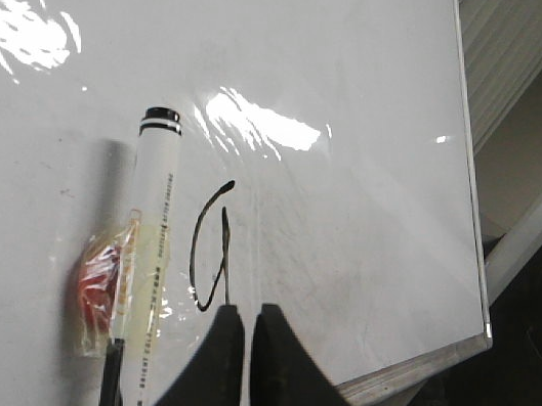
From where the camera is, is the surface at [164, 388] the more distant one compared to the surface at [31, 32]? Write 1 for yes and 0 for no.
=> 1
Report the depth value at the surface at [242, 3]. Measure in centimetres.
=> 27 cm
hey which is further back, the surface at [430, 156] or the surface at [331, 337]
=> The surface at [430, 156]
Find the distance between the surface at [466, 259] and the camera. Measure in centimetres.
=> 61 cm
